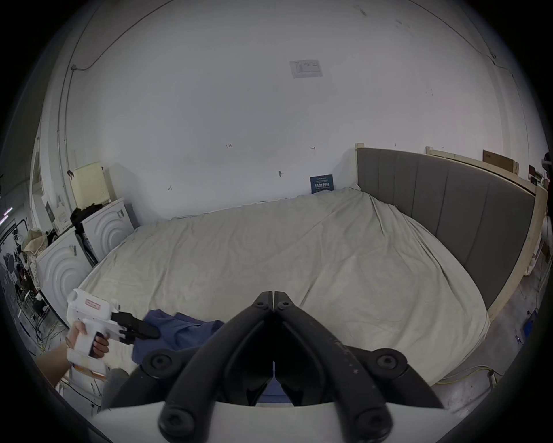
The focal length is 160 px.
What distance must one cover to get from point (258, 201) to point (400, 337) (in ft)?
3.974

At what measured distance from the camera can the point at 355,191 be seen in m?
1.023

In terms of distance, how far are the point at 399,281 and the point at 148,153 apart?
1.851m

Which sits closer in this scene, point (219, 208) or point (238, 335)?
point (238, 335)

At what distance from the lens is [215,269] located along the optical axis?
55.5cm

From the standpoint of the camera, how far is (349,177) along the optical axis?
1.188m

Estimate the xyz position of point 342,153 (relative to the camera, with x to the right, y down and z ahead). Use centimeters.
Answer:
(49.9, -52.3, 111.3)

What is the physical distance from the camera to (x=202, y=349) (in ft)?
0.157

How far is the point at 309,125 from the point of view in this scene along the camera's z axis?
1.039 m

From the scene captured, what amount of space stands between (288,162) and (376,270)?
96.8cm

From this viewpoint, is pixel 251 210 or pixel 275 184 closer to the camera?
pixel 251 210

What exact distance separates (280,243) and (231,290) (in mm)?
266

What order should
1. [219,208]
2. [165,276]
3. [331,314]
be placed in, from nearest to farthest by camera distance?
[331,314]
[165,276]
[219,208]

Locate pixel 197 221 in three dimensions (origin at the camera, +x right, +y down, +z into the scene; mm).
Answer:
(-547, -1, 1049)

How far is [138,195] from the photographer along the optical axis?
1.270 metres

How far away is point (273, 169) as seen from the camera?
1.182 metres

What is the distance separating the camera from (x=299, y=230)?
70.6 cm

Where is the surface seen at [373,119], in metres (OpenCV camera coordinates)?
(0.758, -0.802, 0.977)

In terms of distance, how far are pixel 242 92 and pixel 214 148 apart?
48.3 cm

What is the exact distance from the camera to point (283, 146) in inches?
43.69

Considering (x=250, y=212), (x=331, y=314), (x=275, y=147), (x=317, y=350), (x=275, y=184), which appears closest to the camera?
(x=317, y=350)

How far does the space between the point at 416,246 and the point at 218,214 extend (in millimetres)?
1129

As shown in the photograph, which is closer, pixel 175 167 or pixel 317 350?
pixel 317 350
